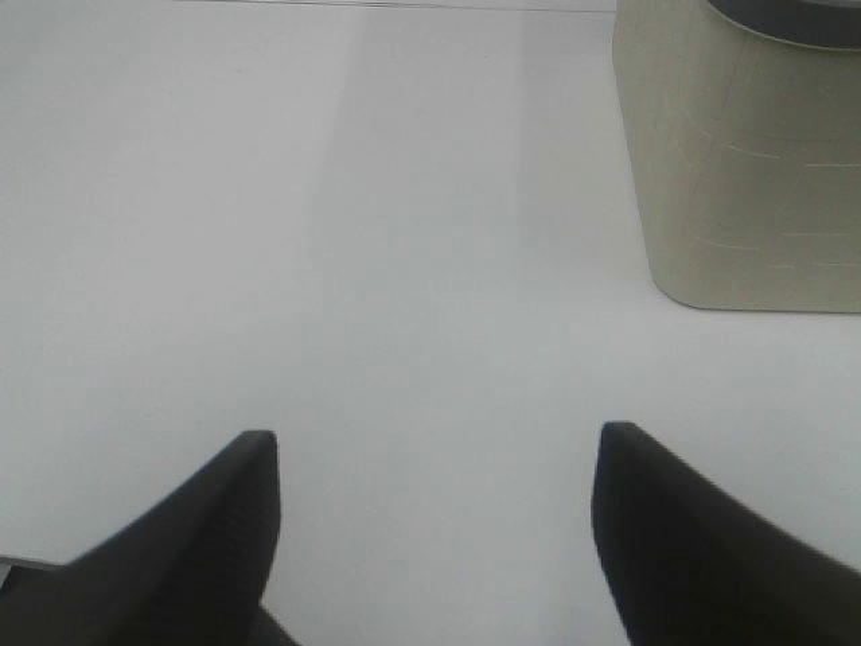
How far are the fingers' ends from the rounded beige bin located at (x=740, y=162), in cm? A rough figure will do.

Distance from the claw tips to the rounded beige bin located at (x=740, y=162) is estimated at 27 centimetres.

